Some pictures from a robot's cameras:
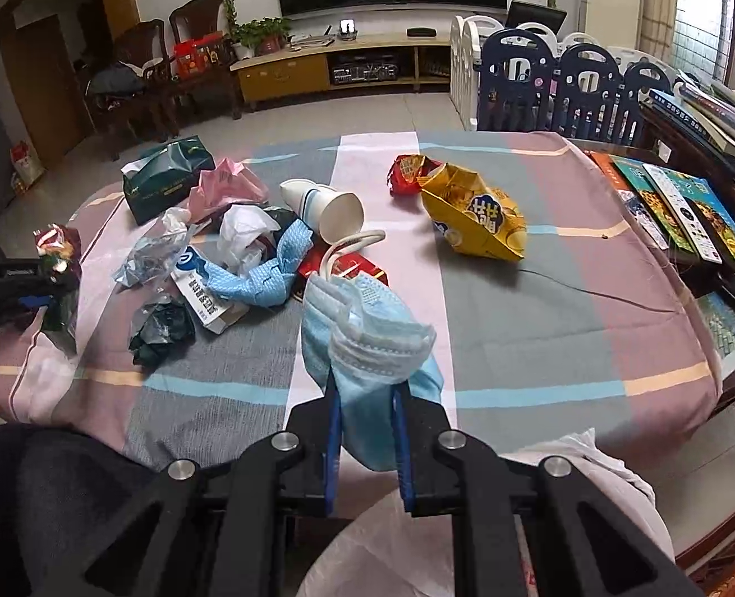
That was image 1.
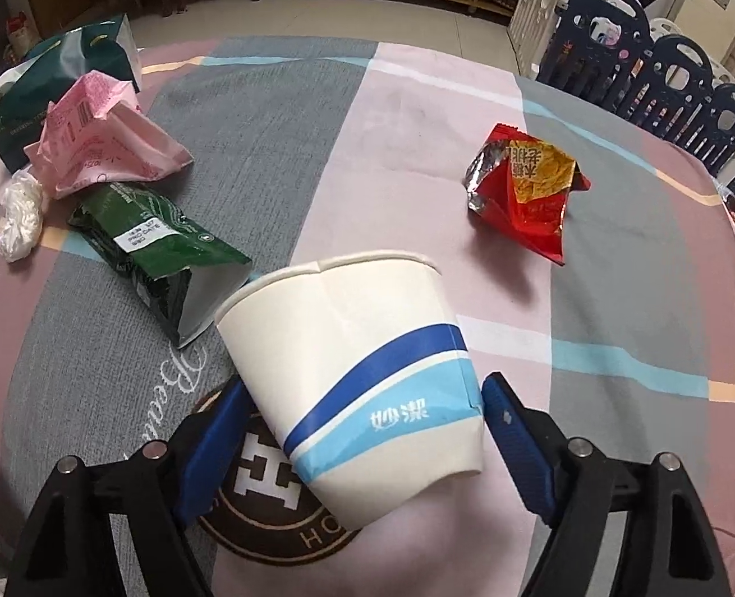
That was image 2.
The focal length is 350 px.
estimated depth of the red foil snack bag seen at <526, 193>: 0.16 metres.
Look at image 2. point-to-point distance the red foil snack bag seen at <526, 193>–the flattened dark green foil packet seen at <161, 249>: 0.17 metres.
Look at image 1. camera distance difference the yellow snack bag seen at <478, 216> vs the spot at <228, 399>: 0.06 metres.
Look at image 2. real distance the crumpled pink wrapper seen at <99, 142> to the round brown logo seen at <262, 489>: 0.18 metres.
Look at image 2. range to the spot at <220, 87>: 0.22 metres.
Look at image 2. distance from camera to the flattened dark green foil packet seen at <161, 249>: 0.11 metres.
